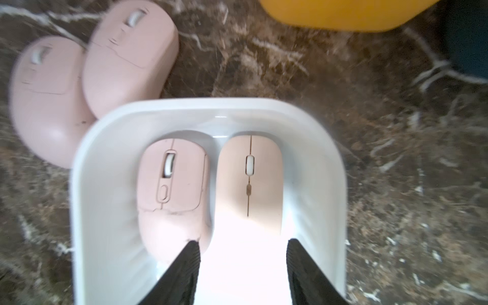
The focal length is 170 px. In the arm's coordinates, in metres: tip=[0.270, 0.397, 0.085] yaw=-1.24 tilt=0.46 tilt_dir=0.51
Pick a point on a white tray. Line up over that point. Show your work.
White tray: pixel (99, 214)
Going straight down, the gripper lands at: (247, 224)
Gap right in the image ~ -0.105 m
Gap up in the image ~ 0.008 m
Image right, in the arm's axes = (cos(yaw), sin(yaw)) = (cos(-1.24), sin(-1.24)) = (0.325, -0.946)
Image up, in the arm's axes = (-sin(yaw), cos(yaw)) = (0.946, 0.325)
Move = gap right * image right + gap up * image up = -0.105 * (0.325, -0.946) + 0.008 * (0.946, 0.325) = (-0.027, 0.102) m
Target = tip + move = (0.270, 0.397) + (-0.027, 0.102) = (0.243, 0.499) m
Length of the move = sqrt((-0.027)**2 + 0.102**2) = 0.106 m
Lined up to begin with (within 0.02 m)? 0.106 >= 0.02, so no
